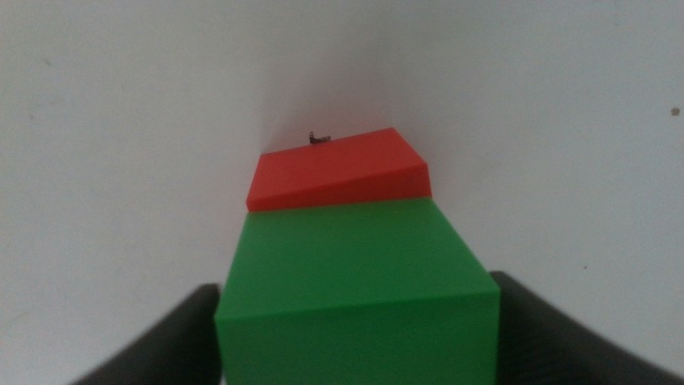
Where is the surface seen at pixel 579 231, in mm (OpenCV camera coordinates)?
(89, 14, 186)

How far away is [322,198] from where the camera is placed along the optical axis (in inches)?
5.00

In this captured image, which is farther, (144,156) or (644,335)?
(644,335)

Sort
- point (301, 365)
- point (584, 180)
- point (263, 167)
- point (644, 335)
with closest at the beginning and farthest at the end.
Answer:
point (301, 365) < point (263, 167) < point (584, 180) < point (644, 335)

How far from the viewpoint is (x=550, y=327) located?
88 millimetres

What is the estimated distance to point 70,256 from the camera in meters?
0.17

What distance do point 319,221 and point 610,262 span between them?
5.26 inches

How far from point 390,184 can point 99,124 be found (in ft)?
0.33

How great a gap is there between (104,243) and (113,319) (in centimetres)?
3.0

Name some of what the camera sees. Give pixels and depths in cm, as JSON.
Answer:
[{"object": "green cube", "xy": [358, 289], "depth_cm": 9.2}, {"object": "red cube", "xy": [337, 173], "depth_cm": 13.3}]

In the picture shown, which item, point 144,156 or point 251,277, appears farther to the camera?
point 144,156

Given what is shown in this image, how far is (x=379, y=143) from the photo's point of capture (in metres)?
0.15

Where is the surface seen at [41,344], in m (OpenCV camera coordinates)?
(-0.114, 0.056, 0.181)

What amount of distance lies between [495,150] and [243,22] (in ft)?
0.32

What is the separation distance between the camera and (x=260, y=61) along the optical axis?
0.520 feet

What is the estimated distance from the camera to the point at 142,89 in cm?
15.8

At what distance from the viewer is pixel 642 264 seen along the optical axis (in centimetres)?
19.3

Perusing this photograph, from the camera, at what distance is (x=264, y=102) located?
0.16 metres
